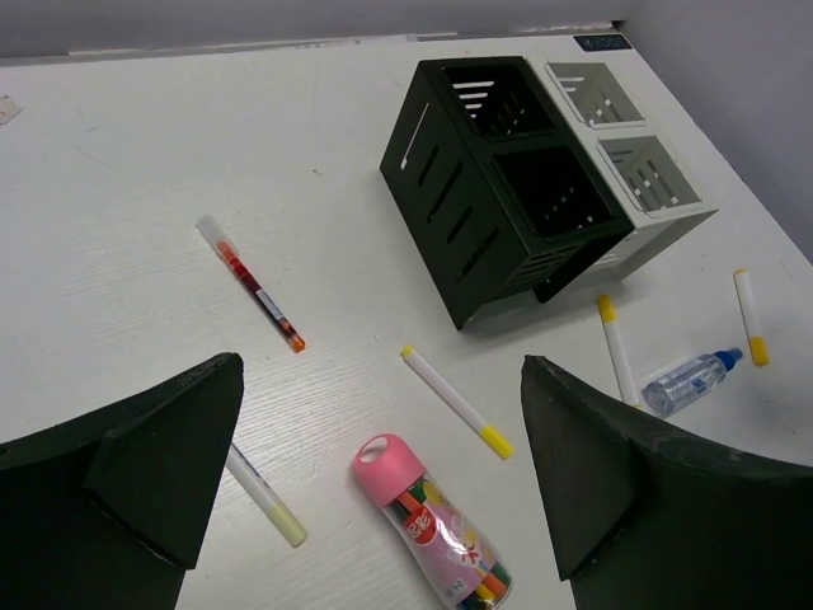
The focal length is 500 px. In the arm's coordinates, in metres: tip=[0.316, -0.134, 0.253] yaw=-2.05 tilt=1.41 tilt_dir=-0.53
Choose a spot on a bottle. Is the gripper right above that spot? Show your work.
Bottle: at (681, 386)
Going straight down, the gripper lands at: (288, 494)
Offset right in the picture ≈ 0.365 m
Offset up in the picture ≈ 0.115 m
Picture right, in the arm's axes = (cos(yaw), sin(yaw)) = (cos(-2.05), sin(-2.05)) = (-0.461, -0.887)
Picture up, in the arm's axes = (-sin(yaw), cos(yaw)) = (0.887, -0.461)
Move = offset right × picture right + offset up × picture up = 0.365 × (-0.461, -0.887) + 0.115 × (0.887, -0.461) = (-0.066, -0.377) m
Target = tip + move = (0.316, -0.134) + (-0.066, -0.377) = (0.250, -0.511) m
Distance to move = √((-0.066)² + (-0.377)²) = 0.383 m
Lined up (within 0.02 m)? 0.383 ≥ 0.02, so no
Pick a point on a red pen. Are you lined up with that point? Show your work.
Red pen: at (207, 225)
Going straight down, the gripper lands at: (288, 494)
Offset right in the picture ≈ -0.092 m
Offset up in the picture ≈ 0.212 m
Picture right, in the arm's axes = (cos(yaw), sin(yaw)) = (cos(-2.05), sin(-2.05)) = (-0.461, -0.887)
Picture up, in the arm's axes = (-sin(yaw), cos(yaw)) = (0.887, -0.461)
Move = offset right × picture right + offset up × picture up = -0.092 × (-0.461, -0.887) + 0.212 × (0.887, -0.461) = (0.230, -0.016) m
Target = tip + move = (0.316, -0.134) + (0.230, -0.016) = (0.546, -0.150) m
Distance to move = √(0.230² + (-0.016)²) = 0.231 m
Lined up (within 0.02 m)? 0.231 ≥ 0.02, so no
